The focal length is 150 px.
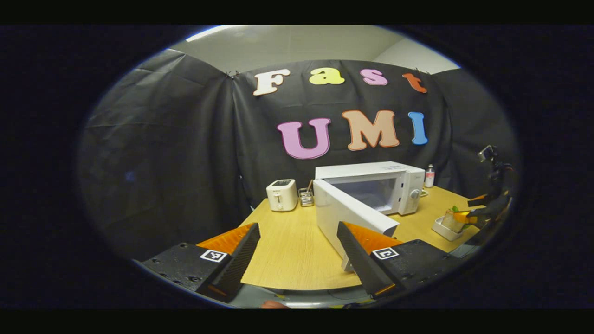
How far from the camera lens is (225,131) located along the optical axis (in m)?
0.816

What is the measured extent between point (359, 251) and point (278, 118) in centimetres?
89.7

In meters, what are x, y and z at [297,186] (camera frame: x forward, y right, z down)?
(0.935, -0.001, 0.114)

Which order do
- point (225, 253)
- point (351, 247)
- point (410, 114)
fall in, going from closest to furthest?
point (225, 253)
point (351, 247)
point (410, 114)

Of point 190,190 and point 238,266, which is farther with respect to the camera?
point 190,190

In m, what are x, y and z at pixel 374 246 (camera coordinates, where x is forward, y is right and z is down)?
(0.086, 0.057, 0.064)

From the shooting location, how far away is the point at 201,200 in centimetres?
60.8

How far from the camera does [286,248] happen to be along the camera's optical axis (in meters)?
0.421

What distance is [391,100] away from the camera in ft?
2.359

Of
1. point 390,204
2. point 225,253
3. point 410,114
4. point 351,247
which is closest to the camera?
point 225,253

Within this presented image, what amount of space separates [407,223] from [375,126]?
648 mm

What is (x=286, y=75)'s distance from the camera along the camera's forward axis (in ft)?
2.521

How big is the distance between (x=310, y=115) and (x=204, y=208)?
83.3 centimetres

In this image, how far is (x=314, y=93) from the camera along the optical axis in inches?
30.71

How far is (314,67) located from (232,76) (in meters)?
0.620

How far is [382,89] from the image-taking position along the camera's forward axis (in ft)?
2.332

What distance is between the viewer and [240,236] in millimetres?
108

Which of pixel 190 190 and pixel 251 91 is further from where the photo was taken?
pixel 251 91

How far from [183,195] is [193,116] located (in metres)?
0.450

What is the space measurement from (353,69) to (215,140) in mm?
1018

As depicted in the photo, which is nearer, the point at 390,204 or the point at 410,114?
the point at 390,204

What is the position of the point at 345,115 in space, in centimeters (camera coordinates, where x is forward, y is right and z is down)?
(79.0, 28.0, -37.3)

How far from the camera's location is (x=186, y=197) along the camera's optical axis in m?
0.527
